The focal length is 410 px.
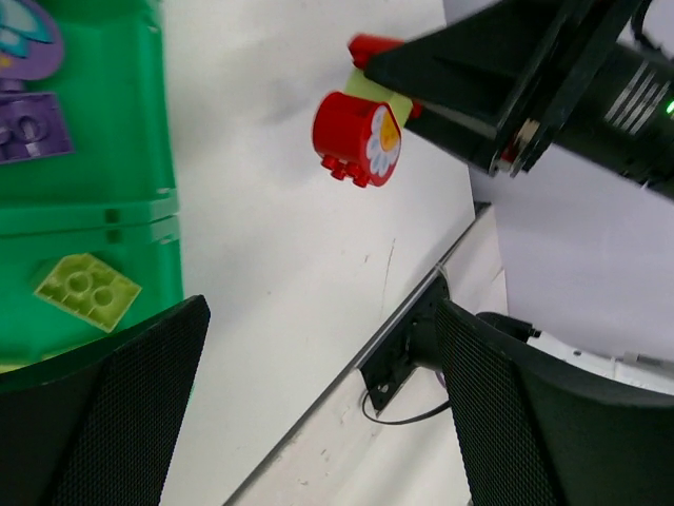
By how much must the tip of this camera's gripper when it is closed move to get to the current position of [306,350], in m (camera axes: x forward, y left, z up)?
(0.258, 0.022, -0.076)

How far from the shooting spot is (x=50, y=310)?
0.779 ft

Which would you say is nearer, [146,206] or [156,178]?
[146,206]

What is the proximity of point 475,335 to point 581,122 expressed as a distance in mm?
152

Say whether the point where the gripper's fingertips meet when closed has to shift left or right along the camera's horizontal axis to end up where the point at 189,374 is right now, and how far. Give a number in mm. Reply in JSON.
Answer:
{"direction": "left", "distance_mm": 42}

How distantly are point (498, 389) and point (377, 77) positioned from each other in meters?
0.171

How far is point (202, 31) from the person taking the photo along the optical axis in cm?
28.9

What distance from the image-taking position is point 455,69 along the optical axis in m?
0.196

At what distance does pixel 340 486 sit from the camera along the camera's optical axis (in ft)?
1.558

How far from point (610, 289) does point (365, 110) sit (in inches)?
24.04

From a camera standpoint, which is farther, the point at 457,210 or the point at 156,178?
the point at 457,210

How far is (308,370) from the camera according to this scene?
1.350ft

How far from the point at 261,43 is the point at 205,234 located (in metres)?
0.159

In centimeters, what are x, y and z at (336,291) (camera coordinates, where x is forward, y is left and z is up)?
(42.9, -0.1, -3.7)

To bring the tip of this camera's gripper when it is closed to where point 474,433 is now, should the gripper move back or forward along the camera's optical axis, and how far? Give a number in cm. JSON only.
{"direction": "back", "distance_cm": 4.2}

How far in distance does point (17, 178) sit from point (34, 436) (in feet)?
0.676

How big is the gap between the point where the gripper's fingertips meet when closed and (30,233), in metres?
0.122

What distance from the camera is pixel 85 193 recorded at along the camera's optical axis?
0.792 ft

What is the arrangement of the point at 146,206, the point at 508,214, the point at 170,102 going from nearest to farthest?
the point at 146,206, the point at 170,102, the point at 508,214

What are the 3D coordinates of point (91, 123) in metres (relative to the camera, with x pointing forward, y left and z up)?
(0.241, 0.144, 0.078)

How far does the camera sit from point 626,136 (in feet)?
0.633

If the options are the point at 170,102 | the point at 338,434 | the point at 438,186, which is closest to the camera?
the point at 170,102

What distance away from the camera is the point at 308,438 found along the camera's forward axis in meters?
0.416

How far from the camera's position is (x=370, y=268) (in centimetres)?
46.8

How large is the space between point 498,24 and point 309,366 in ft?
1.075

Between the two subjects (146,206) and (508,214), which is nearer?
(146,206)

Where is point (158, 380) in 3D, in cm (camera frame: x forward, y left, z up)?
(11.1, 4.8, -3.4)
